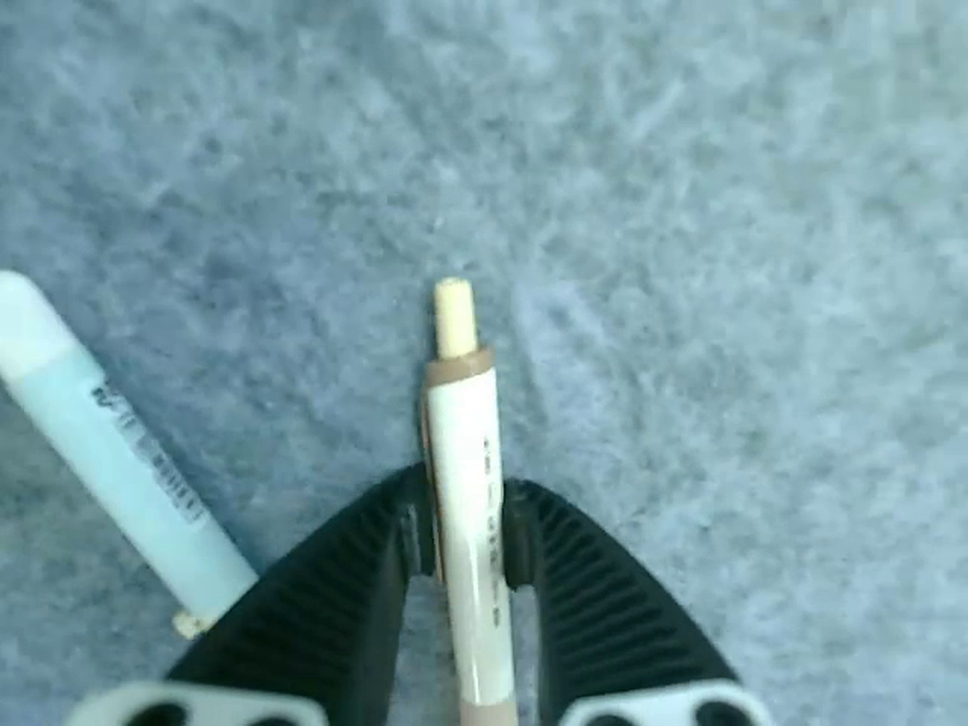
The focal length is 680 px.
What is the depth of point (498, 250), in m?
0.10
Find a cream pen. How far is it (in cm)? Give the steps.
Pixel: (462, 452)
Opposite edges: (432, 504), (502, 500)
Apparent size = sqrt((502 - 432)^2 + (504 - 500)^2) = 70 px
True size: about 1.2 cm
Depth = focal length * true size / apparent size = 680 * 1.2 / 70 = 11.7 cm
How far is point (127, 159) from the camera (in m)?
0.10
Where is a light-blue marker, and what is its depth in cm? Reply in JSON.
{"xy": [114, 452], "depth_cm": 10.8}
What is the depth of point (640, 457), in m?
0.12
